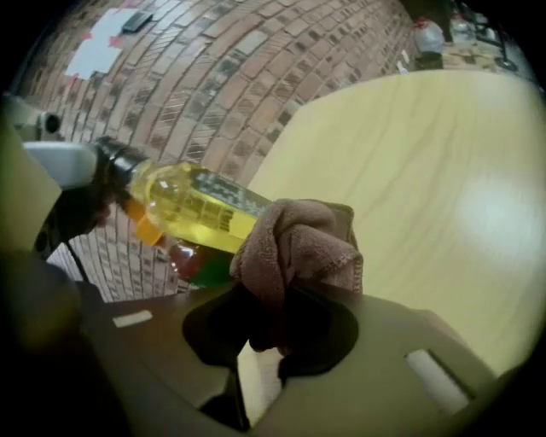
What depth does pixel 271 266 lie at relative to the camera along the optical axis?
0.273ft

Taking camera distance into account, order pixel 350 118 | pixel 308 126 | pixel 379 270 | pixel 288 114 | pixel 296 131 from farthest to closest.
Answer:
1. pixel 288 114
2. pixel 296 131
3. pixel 308 126
4. pixel 350 118
5. pixel 379 270

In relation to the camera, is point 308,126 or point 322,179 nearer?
point 322,179

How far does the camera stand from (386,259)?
71mm

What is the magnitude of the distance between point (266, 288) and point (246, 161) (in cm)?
38.3

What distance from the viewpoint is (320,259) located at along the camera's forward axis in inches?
3.25

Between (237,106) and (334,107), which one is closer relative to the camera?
(334,107)

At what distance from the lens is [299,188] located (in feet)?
0.617

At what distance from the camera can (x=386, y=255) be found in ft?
0.237

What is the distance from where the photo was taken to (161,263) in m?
0.432

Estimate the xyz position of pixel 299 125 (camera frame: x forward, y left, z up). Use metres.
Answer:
(0.284, -0.065, 0.221)

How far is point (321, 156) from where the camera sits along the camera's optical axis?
17.4 centimetres

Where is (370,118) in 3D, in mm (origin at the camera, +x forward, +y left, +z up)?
(117, -123, 121)

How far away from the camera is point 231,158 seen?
0.369 meters

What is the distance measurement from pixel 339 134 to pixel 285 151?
0.151 meters

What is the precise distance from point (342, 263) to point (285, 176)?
194 mm

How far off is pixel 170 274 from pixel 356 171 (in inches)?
28.89
